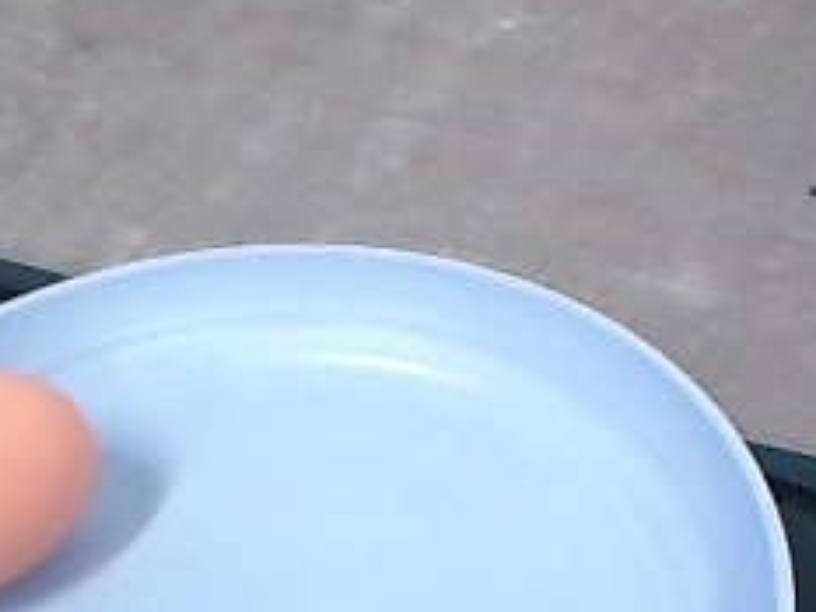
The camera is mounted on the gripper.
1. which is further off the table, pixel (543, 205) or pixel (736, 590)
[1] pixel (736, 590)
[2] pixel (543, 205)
1
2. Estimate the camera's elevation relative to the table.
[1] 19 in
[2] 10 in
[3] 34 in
2
